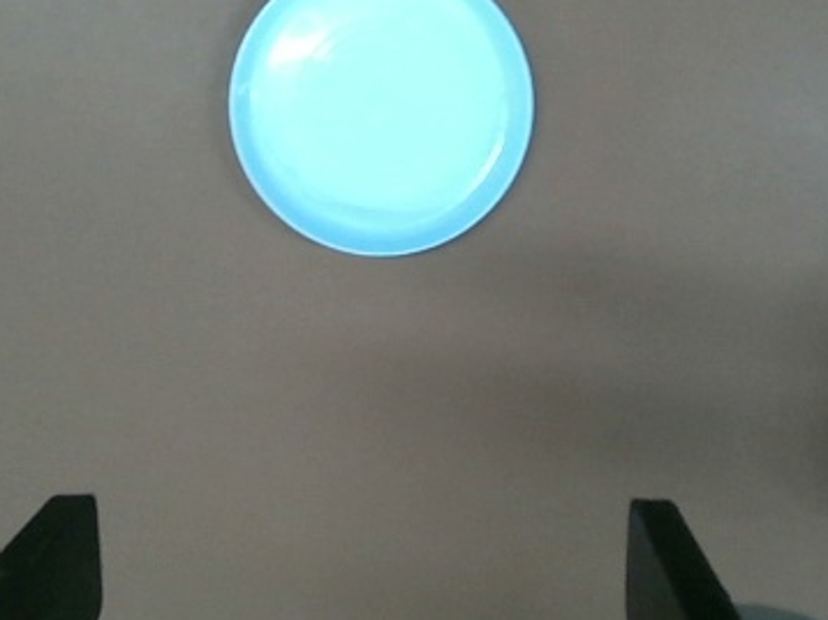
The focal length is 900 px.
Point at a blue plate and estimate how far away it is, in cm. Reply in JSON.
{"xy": [382, 102], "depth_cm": 56.2}
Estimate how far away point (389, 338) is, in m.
0.59
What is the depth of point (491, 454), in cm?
59.8
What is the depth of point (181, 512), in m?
0.59
